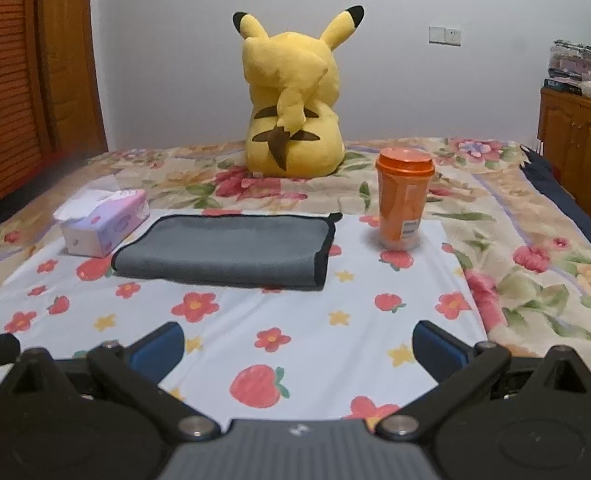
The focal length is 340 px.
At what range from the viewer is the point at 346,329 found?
347mm

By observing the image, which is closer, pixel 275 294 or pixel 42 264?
pixel 275 294

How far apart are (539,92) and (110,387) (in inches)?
82.12

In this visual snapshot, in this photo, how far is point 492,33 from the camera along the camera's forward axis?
4.334 feet

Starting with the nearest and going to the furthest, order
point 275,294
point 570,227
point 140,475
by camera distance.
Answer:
point 140,475, point 275,294, point 570,227

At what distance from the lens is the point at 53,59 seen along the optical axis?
4.262 ft

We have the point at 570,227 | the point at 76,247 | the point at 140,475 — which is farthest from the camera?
the point at 570,227

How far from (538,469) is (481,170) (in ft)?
3.09

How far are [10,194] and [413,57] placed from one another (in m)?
1.75

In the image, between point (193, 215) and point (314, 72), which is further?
point (314, 72)

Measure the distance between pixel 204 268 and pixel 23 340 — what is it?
0.860 feet

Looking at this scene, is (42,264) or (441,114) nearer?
(42,264)

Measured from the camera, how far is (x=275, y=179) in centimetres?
77.3

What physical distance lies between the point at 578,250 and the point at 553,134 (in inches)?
52.37

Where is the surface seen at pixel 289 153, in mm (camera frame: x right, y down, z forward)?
(-13, -192, 752)

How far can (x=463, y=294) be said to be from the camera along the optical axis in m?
0.38

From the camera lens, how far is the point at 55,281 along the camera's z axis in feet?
1.41

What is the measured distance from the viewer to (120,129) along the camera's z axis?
73.13 inches

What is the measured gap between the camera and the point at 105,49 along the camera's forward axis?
5.278 ft

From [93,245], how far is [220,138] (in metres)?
1.46

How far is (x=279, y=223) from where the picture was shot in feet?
1.77

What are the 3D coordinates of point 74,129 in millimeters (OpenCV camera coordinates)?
(-1232, -613, 1573)

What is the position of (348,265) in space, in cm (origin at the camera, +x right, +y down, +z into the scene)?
(7.0, 3.4, 45.4)
